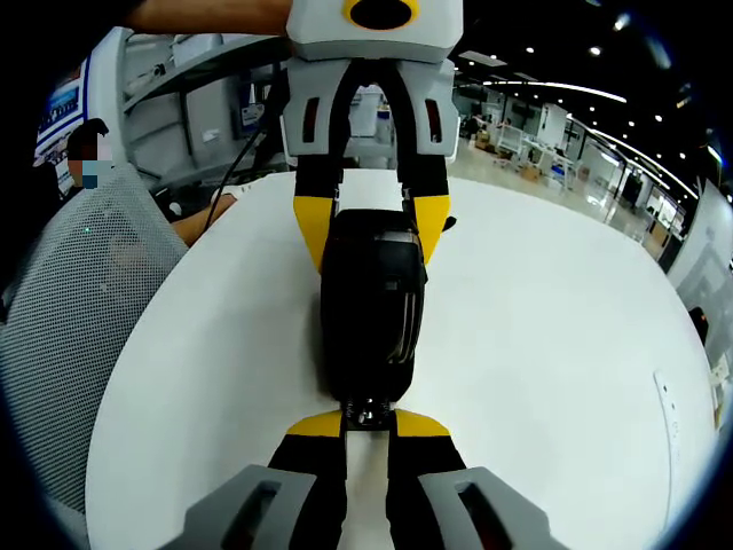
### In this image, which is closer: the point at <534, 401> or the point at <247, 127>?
the point at <534, 401>

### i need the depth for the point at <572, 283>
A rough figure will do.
roughly 9 inches

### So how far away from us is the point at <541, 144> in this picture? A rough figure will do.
roughly 122 inches

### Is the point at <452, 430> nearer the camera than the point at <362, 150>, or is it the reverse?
the point at <452, 430>

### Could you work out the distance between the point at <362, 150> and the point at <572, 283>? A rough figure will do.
roughly 34 inches

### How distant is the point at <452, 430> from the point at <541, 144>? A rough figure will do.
roughly 205 inches

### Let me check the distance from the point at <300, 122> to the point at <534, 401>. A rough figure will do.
roughly 9 inches

